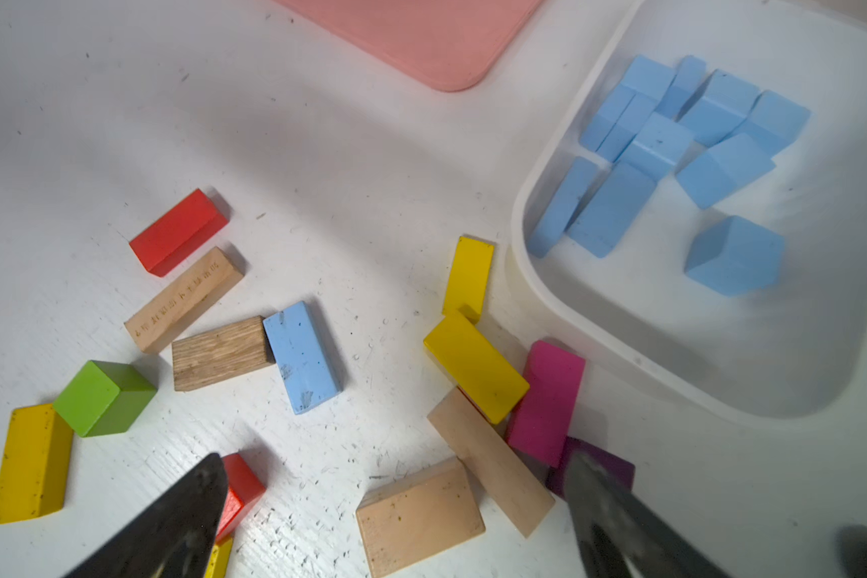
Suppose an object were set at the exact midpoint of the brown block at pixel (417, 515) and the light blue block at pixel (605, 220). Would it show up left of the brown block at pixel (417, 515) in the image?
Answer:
No
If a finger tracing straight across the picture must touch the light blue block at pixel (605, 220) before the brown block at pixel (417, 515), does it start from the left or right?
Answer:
Right
